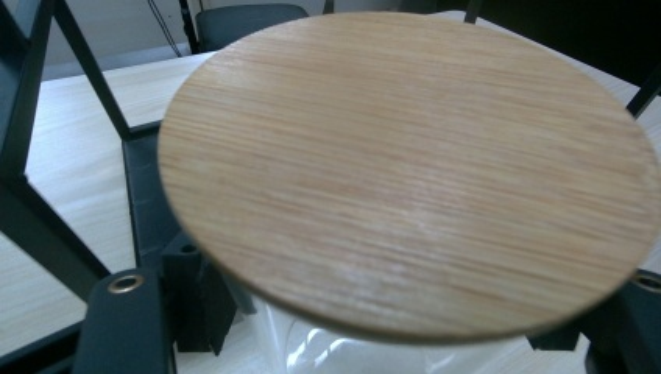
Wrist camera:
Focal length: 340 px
Operator: Am I right that pixel (7, 271) is closer to the camera than pixel (63, 270), or not? Return a boolean.
Robot: False
Operator: Work out how far pixel (97, 25) is from the camera's viewpoint. In millimetres, please. No need to be exact.
Robot: 1274 mm
Operator: Estimate depth: pixel (50, 320). In millimetres, please. No need to be exact.
Robot: 196 mm
Operator: Please tell me the depth of pixel (69, 212) as seen from the camera. In millimetres, please. No need to be exact.
Robot: 252 mm
Operator: Give me the range from the camera to pixel (119, 268). In millimetres, please. No need to be exact.
Robot: 221 mm
Operator: How long would a straight line from pixel (63, 270) to pixel (97, 25) be? In millimetres, please. No need to be exact.
Robot: 1547 mm
Operator: Report the depth value at pixel (130, 120). In millimetres, please. No need to be exact.
Robot: 338 mm
